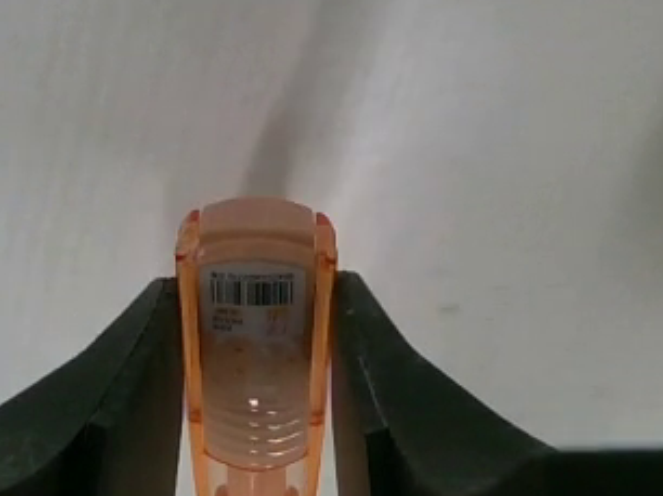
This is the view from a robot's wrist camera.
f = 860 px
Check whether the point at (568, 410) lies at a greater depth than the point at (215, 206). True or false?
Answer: true
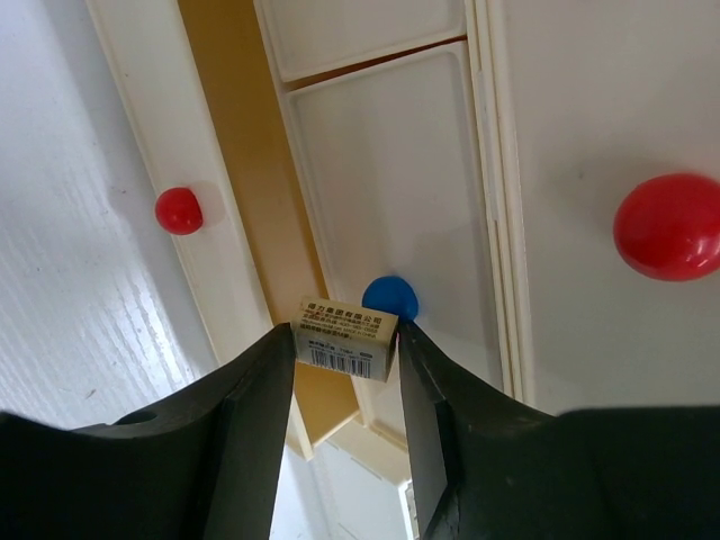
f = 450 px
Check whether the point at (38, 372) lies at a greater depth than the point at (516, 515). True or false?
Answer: true
